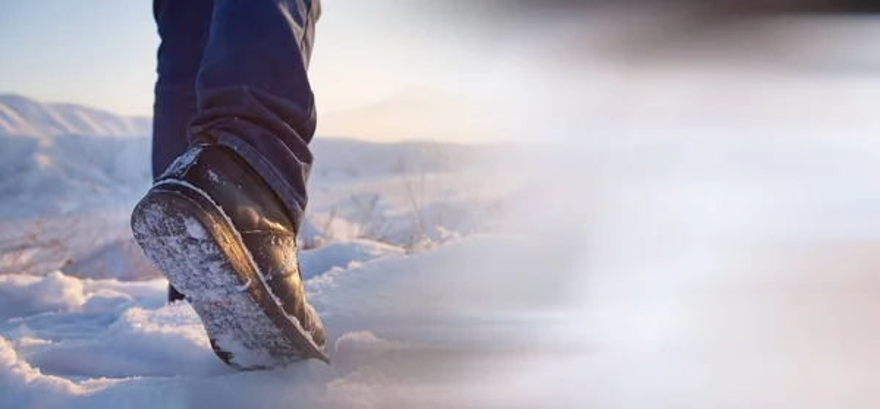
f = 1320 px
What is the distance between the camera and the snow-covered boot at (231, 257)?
145.9 centimeters
